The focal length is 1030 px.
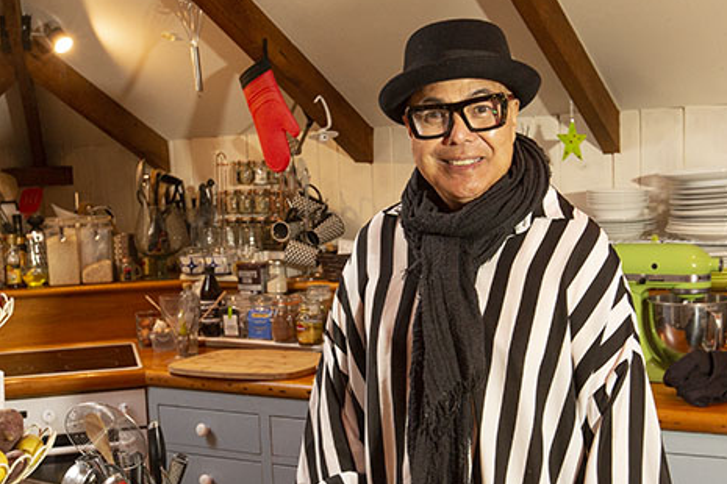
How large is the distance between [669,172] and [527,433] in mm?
1903

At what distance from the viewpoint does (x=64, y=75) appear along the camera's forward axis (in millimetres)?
4359

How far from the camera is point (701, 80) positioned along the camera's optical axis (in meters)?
3.24

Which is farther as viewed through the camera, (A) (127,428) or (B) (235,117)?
(B) (235,117)

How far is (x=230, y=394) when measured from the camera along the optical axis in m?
3.34

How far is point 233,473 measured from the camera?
11.0 feet

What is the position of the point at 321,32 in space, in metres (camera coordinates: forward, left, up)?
(3.68, 0.15, 0.73)

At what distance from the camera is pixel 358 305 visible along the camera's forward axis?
1805mm

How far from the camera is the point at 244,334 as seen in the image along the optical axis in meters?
3.87

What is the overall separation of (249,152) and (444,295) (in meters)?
2.85

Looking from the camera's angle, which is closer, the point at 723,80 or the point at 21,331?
the point at 723,80

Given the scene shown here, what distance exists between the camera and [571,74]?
3.16m

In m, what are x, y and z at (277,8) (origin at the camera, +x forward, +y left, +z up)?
(3.65, 0.30, 0.81)

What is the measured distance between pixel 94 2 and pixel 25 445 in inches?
124

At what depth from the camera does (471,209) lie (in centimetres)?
165

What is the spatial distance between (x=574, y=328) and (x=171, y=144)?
329 centimetres

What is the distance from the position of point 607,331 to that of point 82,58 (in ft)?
10.5

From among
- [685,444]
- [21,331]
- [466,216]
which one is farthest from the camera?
[21,331]

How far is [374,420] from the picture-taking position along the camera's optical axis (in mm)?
1735

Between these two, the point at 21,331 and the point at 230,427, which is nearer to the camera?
the point at 230,427

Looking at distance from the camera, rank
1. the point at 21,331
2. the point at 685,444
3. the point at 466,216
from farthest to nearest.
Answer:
the point at 21,331 → the point at 685,444 → the point at 466,216

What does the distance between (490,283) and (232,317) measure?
92.1 inches

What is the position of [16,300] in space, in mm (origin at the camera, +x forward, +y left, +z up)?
(4084, 1351, -231)
